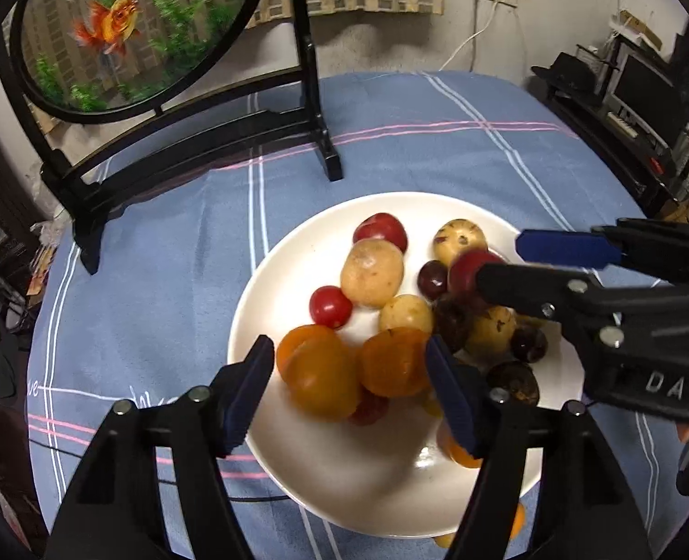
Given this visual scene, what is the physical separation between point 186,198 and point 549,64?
144.5 cm

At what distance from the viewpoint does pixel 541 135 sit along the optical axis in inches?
11.84

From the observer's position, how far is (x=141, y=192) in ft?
1.00

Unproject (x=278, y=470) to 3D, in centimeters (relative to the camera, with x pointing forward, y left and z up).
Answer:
(13.6, 3.9, -11.3)

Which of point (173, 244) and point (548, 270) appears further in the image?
point (173, 244)

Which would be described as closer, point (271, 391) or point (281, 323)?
point (271, 391)

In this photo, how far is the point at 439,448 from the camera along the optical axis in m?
0.16

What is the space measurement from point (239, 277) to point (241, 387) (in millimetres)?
167

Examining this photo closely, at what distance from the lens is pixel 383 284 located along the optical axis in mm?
172

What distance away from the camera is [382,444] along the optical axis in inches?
6.42

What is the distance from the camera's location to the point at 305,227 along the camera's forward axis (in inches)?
8.51

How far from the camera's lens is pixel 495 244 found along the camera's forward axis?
213 millimetres

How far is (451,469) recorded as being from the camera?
14.9 centimetres

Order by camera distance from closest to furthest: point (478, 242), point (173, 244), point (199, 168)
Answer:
point (478, 242)
point (173, 244)
point (199, 168)

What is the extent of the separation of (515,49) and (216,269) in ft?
4.19

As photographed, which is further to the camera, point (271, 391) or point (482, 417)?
point (271, 391)

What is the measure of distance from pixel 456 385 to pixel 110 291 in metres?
0.34

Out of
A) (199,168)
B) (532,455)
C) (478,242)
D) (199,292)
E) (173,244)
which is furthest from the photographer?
(199,168)

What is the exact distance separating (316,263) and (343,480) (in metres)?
0.16

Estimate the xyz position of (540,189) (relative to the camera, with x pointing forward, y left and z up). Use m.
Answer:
(0.255, -0.226, 0.101)

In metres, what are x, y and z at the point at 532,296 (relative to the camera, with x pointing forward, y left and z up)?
(0.084, -0.066, -0.007)

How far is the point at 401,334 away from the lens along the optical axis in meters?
0.14

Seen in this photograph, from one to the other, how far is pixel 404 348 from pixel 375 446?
0.08 m
